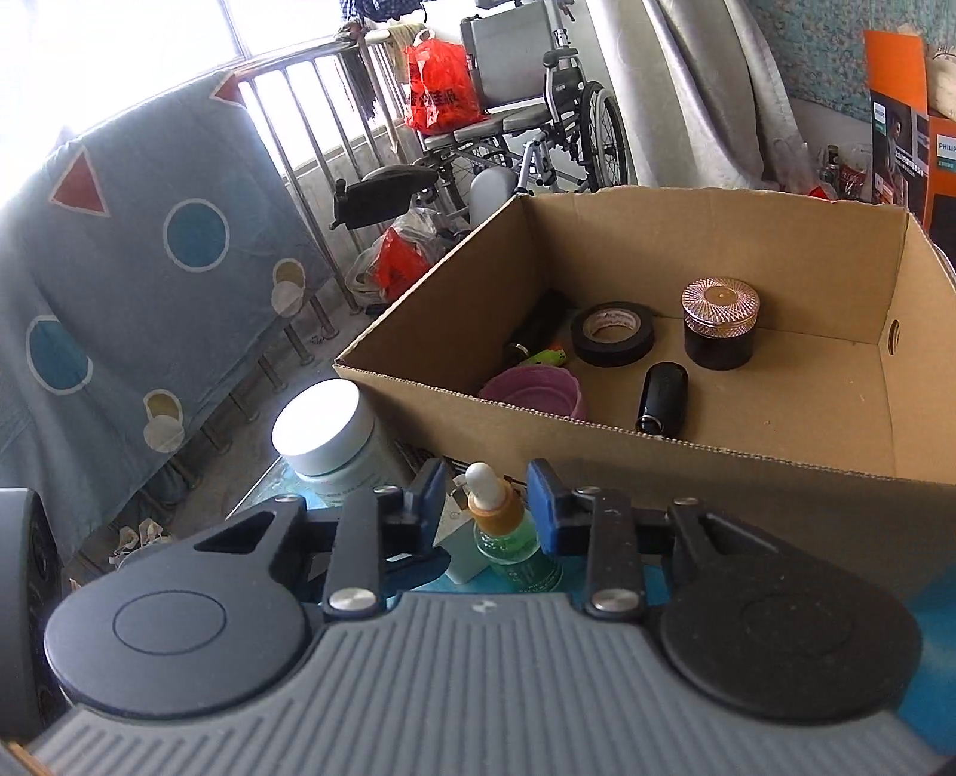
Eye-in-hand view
Operator: If the photo were rotated 90 degrees clockwise, would the small dropper bottle @ (506, 537) appear below or above the gold-lidded jar?
Robot: above
Operator: If the image were flipped so that left becomes right, which side of the pink lid would the gold-lidded jar be on, right or left?
Robot: left
Operator: If a torch held at the camera lights two identical objects, which ends up lit more strongly, the small dropper bottle @ (506, 537) or the gold-lidded jar?
Robot: the small dropper bottle
Operator: If you cut the photo in half but wanted to keep the part of the cardboard box @ (828, 440), which half would you keep, left or right?
Robot: right
